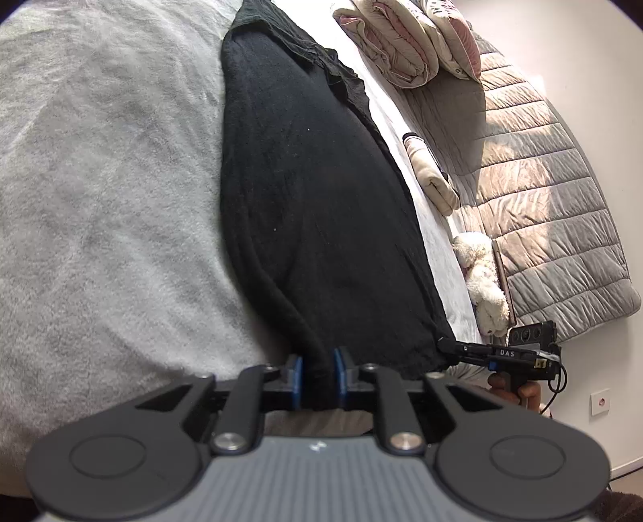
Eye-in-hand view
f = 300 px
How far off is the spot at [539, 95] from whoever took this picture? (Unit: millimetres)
It's roughly 869 mm from the lens.

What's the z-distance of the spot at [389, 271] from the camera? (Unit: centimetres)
Maybe 30.1 cm.

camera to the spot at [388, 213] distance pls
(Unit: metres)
Estimated at 0.365 m.

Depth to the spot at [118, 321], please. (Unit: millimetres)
90 mm or so.

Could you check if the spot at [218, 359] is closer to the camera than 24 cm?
Yes.

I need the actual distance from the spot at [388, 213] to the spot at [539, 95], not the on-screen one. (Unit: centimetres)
approx 129.1 cm

